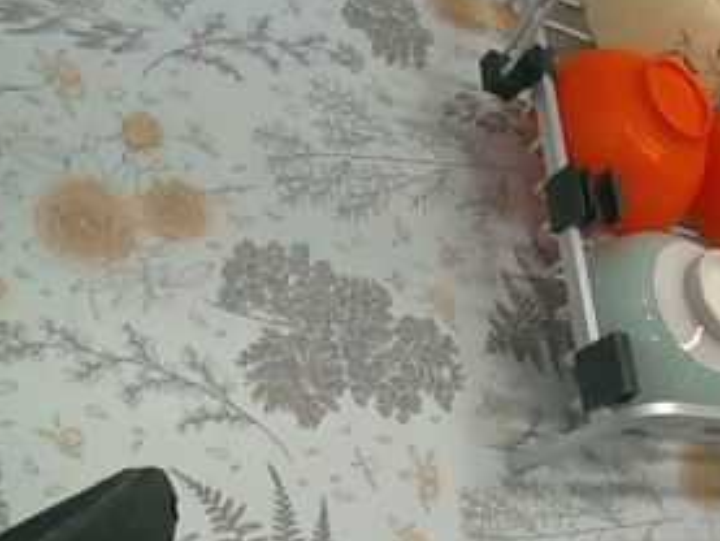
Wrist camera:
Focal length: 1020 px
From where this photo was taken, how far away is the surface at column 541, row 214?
0.588 m from the camera.
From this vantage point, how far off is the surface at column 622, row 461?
Roughly 0.540 m from the viewpoint.
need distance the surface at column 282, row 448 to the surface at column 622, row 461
Best guess: 0.205 m.
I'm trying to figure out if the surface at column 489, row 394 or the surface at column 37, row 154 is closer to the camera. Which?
The surface at column 37, row 154 is in front.
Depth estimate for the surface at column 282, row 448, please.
The surface at column 282, row 448 sits about 0.440 m away.
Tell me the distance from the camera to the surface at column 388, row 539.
Close to 0.447 m.
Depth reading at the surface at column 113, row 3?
Somewhere near 0.493 m.
